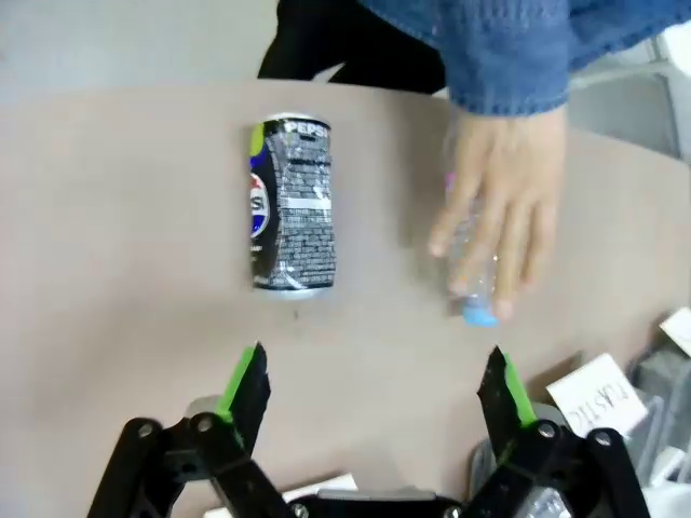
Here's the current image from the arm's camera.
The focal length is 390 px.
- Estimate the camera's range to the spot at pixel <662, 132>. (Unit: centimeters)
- approx. 223.1 cm
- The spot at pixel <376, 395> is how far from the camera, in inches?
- approx. 12.5 in
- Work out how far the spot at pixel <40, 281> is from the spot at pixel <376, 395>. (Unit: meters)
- approx. 0.277 m
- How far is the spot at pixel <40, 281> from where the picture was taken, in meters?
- approx. 0.211 m
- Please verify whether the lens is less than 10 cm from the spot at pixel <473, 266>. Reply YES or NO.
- NO
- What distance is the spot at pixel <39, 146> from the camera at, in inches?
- approx. 8.0 in
